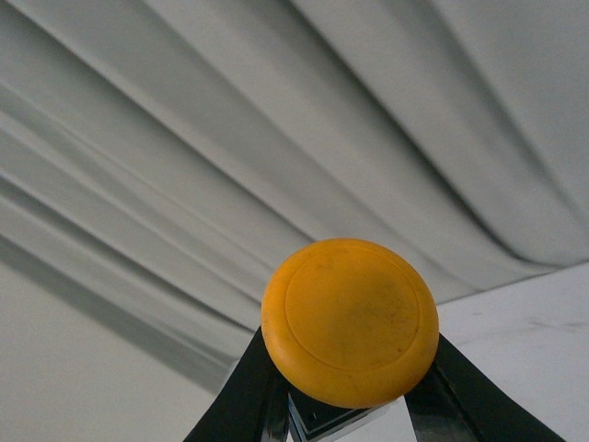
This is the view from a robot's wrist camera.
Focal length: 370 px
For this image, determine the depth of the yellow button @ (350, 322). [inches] 2.8 in
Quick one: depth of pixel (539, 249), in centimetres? 35.6 cm
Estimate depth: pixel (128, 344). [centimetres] 83.1 cm
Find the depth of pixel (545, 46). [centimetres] 22.4 cm
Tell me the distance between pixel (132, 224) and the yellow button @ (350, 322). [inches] 21.2 in
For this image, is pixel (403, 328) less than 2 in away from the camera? no
